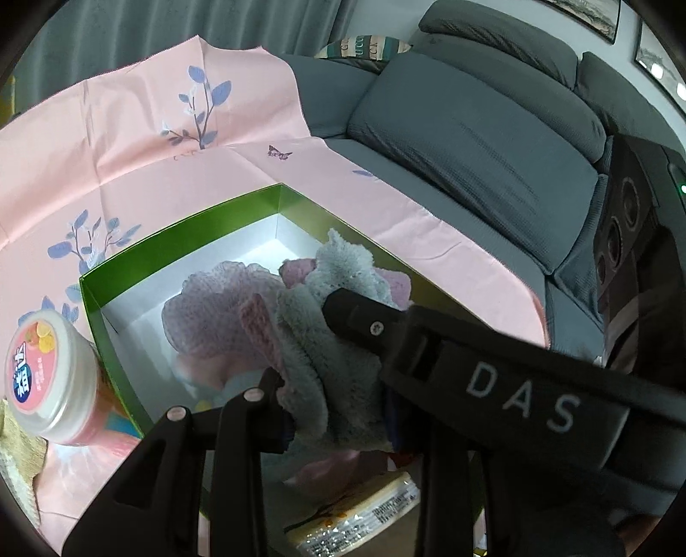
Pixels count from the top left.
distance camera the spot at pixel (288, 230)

10.0 inches

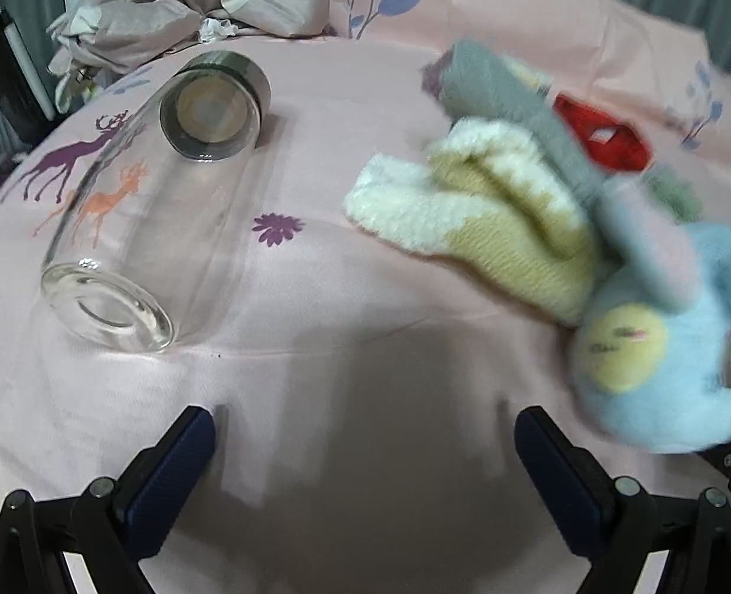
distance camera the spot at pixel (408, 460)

4.2 inches

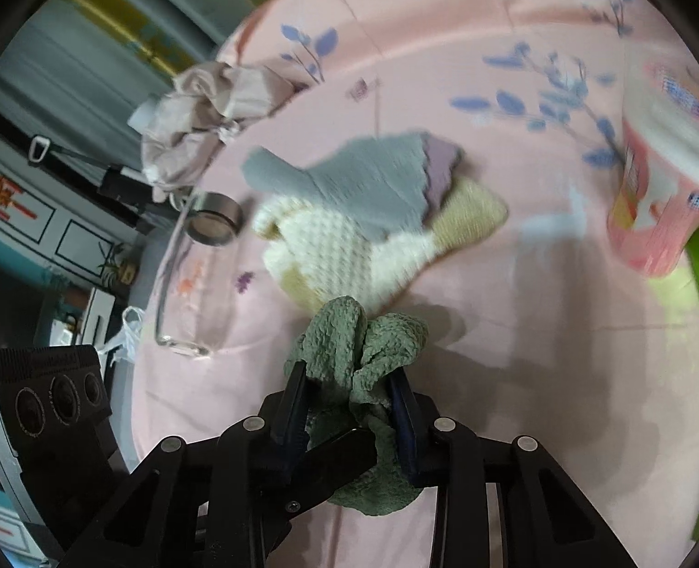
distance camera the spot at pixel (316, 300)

6.1 inches

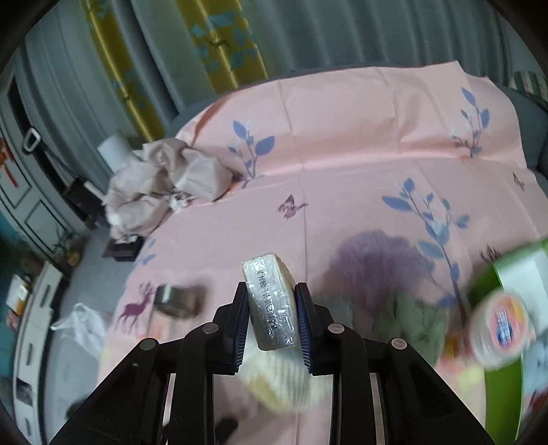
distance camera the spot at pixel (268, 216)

14.7 inches

